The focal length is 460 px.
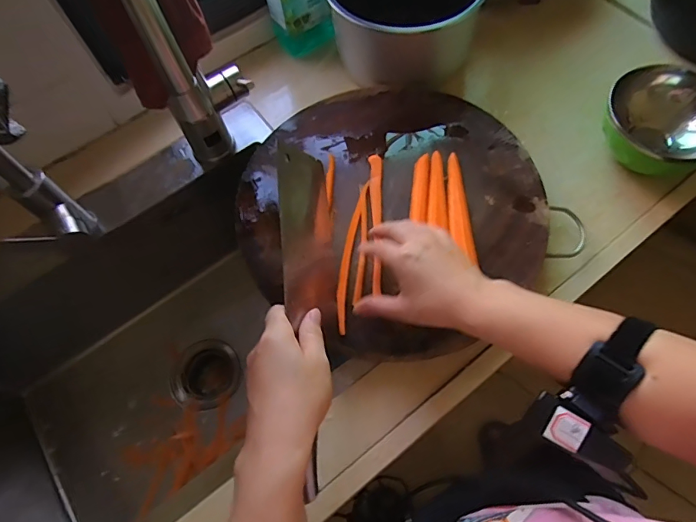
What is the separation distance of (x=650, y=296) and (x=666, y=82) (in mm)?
1061

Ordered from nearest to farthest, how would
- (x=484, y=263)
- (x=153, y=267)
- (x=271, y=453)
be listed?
(x=271, y=453) → (x=484, y=263) → (x=153, y=267)

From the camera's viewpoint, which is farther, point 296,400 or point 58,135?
point 58,135

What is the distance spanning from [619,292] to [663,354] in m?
1.29

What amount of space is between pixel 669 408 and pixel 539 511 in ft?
0.48

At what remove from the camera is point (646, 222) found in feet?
1.87

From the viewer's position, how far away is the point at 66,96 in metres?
0.63

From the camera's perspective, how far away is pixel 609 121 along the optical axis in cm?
55.6

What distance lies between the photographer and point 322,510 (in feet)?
1.46

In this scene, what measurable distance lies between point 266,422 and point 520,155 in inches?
17.44

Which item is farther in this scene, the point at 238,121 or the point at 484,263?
the point at 238,121

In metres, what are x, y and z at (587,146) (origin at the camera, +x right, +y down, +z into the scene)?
(0.319, -0.152, 0.611)

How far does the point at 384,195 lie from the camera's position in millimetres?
558

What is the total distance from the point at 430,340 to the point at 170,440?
45.7cm

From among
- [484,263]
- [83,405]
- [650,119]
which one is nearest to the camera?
[484,263]

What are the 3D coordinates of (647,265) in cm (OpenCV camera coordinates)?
(91.0, 1.4, 139.4)

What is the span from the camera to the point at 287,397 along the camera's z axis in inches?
12.96

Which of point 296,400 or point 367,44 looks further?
point 367,44

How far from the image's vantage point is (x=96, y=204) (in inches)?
24.88

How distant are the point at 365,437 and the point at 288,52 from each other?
571 mm

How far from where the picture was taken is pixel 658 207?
0.57 m

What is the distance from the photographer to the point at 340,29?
621 mm

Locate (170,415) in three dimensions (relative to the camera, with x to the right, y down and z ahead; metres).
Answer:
(-0.274, 0.237, 0.708)
